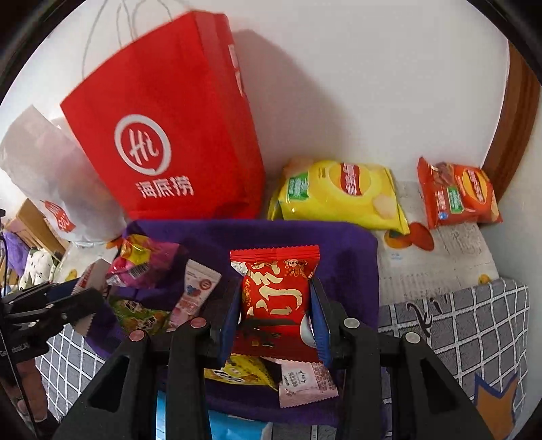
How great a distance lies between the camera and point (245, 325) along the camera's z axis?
0.329 feet

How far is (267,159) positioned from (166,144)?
170 millimetres

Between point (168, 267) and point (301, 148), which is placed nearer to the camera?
point (168, 267)

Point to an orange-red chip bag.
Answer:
[457, 196]

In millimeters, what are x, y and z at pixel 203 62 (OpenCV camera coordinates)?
(-57, -133, 118)

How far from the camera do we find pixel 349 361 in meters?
0.06

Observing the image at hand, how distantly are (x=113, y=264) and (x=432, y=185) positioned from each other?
1.510ft

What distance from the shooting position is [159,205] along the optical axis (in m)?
0.27

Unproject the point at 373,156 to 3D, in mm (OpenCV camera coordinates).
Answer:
(160, -119, 298)

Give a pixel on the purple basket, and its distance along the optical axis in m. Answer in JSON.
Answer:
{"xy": [338, 243], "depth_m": 0.227}

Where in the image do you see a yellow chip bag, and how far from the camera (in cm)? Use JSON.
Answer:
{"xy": [338, 193], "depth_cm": 25.7}

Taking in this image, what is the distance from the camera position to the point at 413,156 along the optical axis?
28.4 centimetres

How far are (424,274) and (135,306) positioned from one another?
1.134ft

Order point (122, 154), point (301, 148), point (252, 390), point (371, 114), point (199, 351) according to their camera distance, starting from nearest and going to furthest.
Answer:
point (199, 351)
point (252, 390)
point (122, 154)
point (371, 114)
point (301, 148)

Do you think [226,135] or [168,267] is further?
[168,267]

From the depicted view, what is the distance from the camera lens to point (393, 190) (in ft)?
0.85

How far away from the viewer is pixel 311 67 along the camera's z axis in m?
0.20

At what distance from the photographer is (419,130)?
245mm

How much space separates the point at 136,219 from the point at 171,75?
249 mm

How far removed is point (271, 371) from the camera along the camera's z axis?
0.15m
